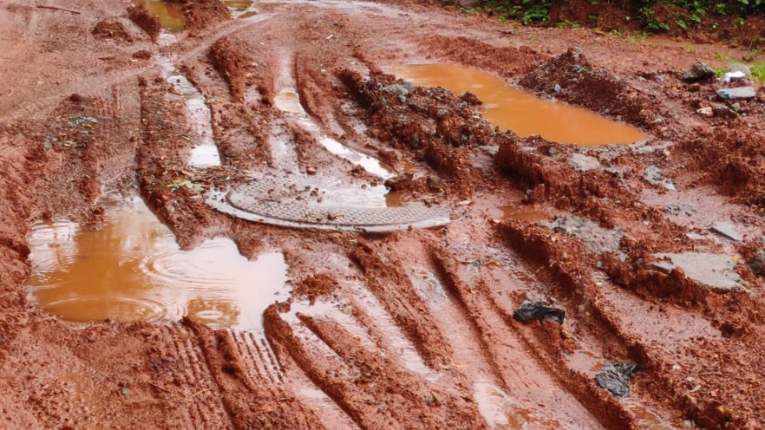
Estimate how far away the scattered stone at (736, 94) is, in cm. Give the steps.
Opposite edges: (716, 95), (755, 92)
True size ~ 30.6 cm
Size in pixels = sqrt((755 - 716)**2 + (95 - 92)**2) = 39 px
Focal length ~ 890 px
Depth = focal length * true size / size in pixels = 890 * 30.6 / 39 = 698.3 cm
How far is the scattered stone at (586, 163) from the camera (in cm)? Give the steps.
Opposite edges: (567, 158), (602, 168)
True size ~ 24.4 cm
Size in pixels = sqrt((602 - 567)**2 + (168 - 158)**2) = 36 px
Depth = focal length * true size / size in pixels = 890 * 24.4 / 36 = 603.2 cm
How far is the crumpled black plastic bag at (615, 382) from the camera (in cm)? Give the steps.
Opposite edges: (634, 363), (615, 397)
True size ~ 17.7 cm
Size in pixels = sqrt((634 - 615)**2 + (397 - 363)**2) = 39 px
Depth = focal length * true size / size in pixels = 890 * 17.7 / 39 = 403.9 cm
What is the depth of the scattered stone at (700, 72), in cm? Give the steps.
Opposite edges: (682, 78), (714, 71)
True size ~ 27.1 cm
Size in pixels = sqrt((714 - 682)**2 + (78 - 71)**2) = 33 px
Depth = focal length * true size / size in pixels = 890 * 27.1 / 33 = 730.9 cm
